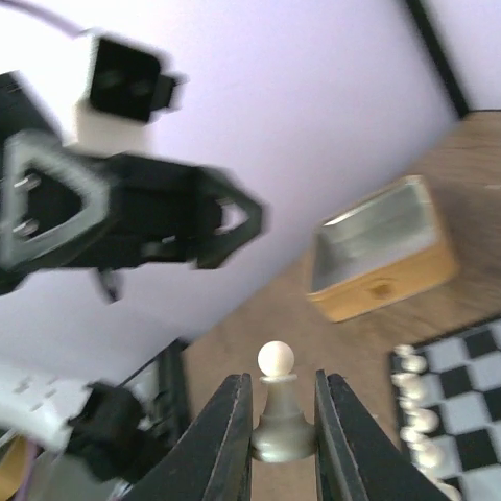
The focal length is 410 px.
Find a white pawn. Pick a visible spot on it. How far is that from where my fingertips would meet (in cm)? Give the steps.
Where the fingertips would meet: pixel (283, 397), depth ≈ 9.5 cm
White pawn: pixel (282, 438), depth ≈ 7.9 cm
Ahead = object depth - fingertip depth = 7.9 - 9.5 = -1.6 cm
Right of the fingertips ≈ 0.0 cm
Down from the fingertips ≈ 0.2 cm
Straight-line distance = √(ahead² + right² + down²) = √((-1.6)² + 0.0² + 0.2²) = 1.6 cm
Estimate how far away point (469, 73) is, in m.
0.746
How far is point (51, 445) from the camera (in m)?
0.444
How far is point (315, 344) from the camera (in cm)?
54.0
